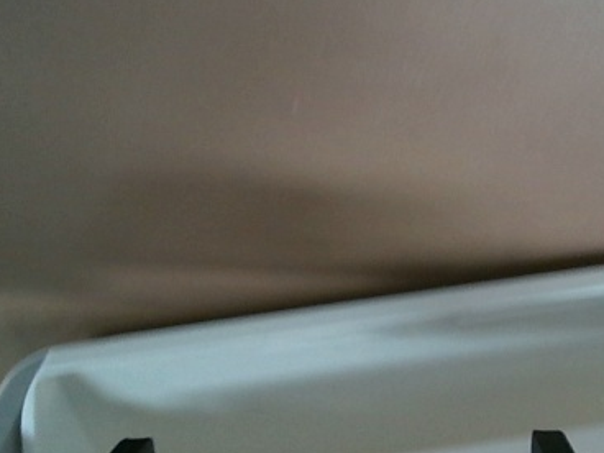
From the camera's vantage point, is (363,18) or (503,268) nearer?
(363,18)

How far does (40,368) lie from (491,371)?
16.6 centimetres

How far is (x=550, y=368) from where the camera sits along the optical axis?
0.24m

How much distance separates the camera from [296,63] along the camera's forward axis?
0.19m

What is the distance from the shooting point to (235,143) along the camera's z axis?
0.21 metres

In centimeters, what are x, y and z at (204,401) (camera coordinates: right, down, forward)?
(-3.5, 6.5, 24.5)

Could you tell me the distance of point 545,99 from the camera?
7.75 inches

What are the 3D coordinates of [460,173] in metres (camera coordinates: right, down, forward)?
(0.054, -0.018, 0.213)

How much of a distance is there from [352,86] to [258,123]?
3.2cm

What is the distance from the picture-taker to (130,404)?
24.7cm

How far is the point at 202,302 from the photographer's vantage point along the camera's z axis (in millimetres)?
247

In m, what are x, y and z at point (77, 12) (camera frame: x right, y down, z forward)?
(-0.063, -0.061, 0.187)

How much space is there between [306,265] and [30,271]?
97 mm

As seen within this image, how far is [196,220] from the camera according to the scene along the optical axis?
8.91 inches

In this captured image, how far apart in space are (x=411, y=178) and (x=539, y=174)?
45mm

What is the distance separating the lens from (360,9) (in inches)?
7.22

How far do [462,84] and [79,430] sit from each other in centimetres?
18.4

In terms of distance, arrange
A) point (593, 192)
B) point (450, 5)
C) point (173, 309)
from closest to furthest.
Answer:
1. point (450, 5)
2. point (593, 192)
3. point (173, 309)

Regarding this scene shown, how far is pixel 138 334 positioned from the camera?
0.25m

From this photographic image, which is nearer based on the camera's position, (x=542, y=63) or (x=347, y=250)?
(x=542, y=63)

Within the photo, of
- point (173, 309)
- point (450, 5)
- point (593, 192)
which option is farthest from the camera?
point (173, 309)

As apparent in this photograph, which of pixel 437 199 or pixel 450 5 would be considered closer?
pixel 450 5

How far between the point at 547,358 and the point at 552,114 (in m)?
0.10
